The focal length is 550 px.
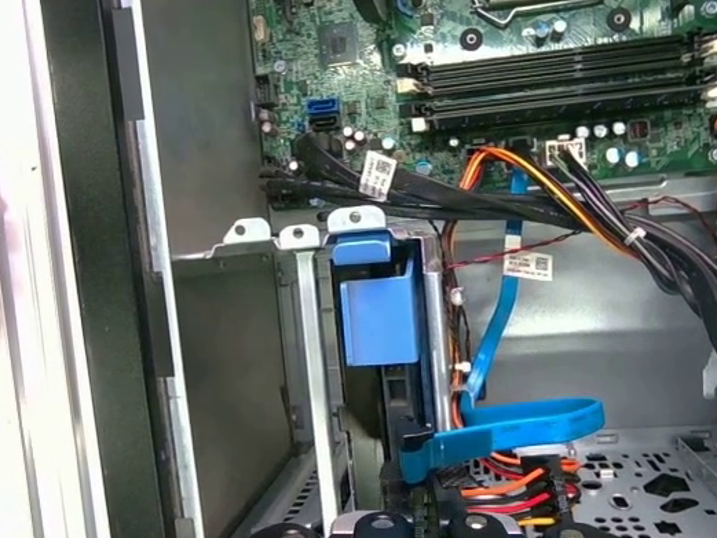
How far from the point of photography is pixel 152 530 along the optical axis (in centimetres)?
16.5

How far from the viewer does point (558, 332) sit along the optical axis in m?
0.31

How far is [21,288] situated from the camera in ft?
1.23

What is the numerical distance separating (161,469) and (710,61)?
29.5 cm

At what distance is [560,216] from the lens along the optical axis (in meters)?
0.24

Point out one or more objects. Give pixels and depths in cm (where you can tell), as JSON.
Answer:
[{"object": "circuit board", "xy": [540, 63], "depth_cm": 27.7}, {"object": "disk", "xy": [376, 313], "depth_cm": 16.5}, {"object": "flat blue data cable", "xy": [498, 427]}]

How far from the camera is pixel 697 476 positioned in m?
0.26

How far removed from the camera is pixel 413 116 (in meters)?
0.29

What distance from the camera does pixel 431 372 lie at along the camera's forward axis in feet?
0.57

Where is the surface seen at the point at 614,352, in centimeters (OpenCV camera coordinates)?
(14.7, 4.8, 30.4)

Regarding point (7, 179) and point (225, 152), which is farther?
point (7, 179)

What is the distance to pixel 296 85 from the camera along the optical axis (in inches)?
12.14

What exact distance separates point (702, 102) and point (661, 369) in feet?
0.48

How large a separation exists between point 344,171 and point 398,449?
127 millimetres

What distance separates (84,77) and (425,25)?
19.2 centimetres

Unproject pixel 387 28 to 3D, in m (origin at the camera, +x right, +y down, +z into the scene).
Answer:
(0.016, -0.131, 0.297)

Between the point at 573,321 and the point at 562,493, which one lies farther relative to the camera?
the point at 573,321

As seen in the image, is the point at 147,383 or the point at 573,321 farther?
the point at 573,321
